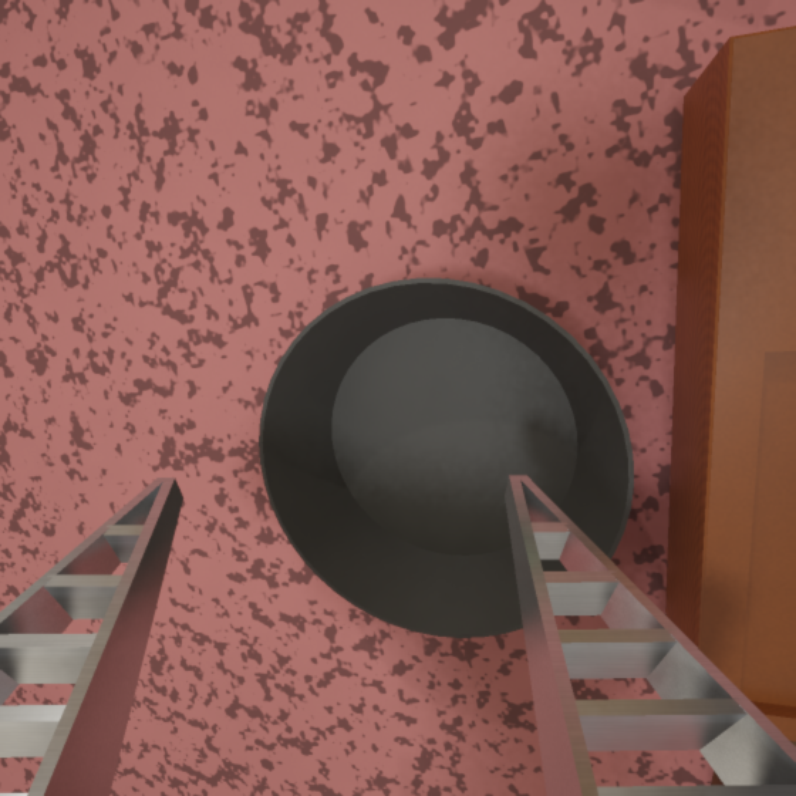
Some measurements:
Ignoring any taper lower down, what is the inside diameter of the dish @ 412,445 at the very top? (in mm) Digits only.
92
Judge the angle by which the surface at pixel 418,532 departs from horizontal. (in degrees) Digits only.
0
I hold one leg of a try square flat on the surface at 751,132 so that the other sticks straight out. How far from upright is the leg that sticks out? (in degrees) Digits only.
0
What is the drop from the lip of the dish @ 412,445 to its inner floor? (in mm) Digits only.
22
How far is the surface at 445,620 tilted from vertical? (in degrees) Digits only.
26
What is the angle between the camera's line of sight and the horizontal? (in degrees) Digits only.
68
